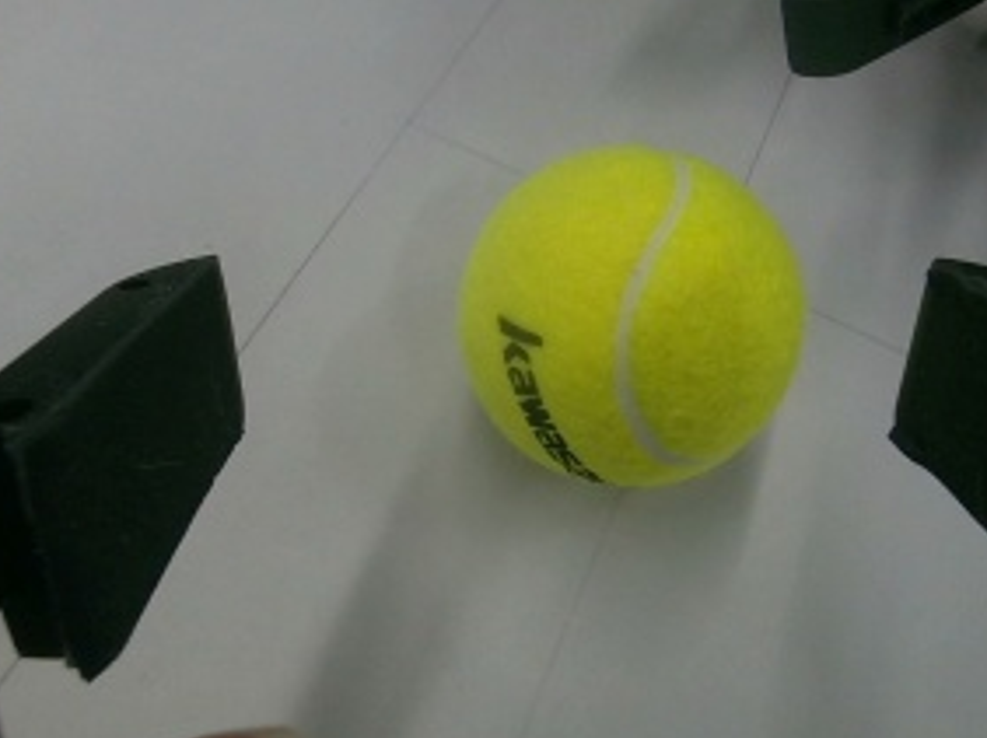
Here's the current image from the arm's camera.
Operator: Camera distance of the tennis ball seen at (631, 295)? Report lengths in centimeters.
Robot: 12.4 centimeters.
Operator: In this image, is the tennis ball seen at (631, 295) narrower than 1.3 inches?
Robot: No.
